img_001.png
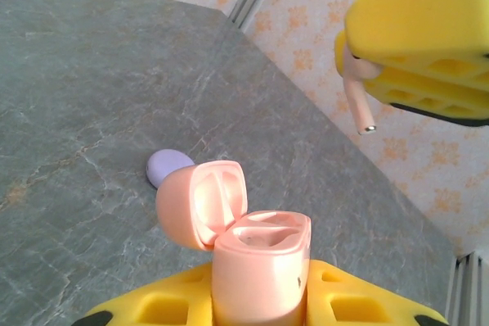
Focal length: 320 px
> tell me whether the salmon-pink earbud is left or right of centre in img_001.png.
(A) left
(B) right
B
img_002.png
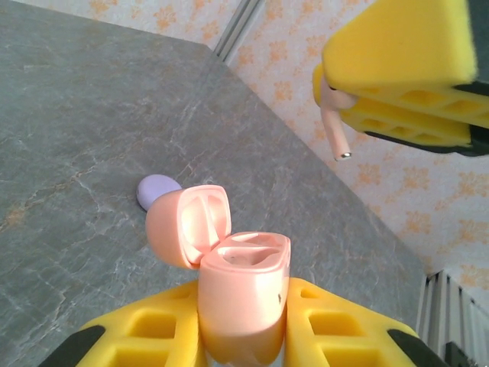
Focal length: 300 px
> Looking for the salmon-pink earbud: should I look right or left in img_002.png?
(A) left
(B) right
B
